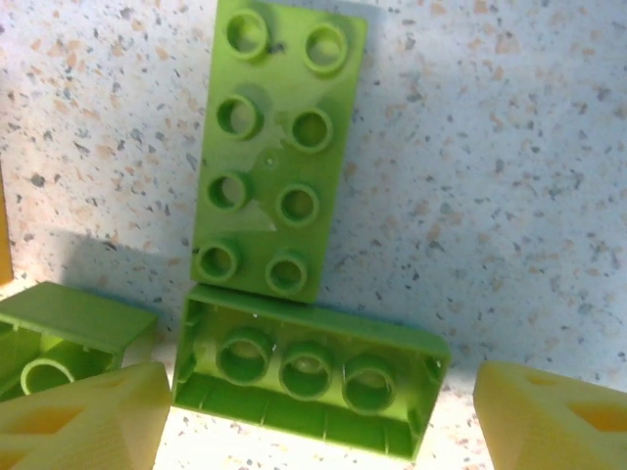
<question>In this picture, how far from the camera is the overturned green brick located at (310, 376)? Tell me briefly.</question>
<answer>Roughly 3.9 in.</answer>
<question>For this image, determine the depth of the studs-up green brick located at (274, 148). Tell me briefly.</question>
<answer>About 3.4 in.</answer>
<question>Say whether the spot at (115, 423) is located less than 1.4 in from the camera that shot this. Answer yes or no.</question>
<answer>No.</answer>
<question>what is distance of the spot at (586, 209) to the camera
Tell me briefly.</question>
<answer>3.6 in.</answer>
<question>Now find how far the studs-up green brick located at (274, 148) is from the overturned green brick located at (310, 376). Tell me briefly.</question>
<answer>Roughly 2.3 in in a straight line.</answer>
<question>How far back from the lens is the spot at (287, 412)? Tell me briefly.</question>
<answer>3.9 in.</answer>
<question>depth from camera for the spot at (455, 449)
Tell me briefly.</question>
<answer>4.3 in from the camera.</answer>
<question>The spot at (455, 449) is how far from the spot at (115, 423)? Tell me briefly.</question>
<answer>Best guess: 3.6 in.</answer>
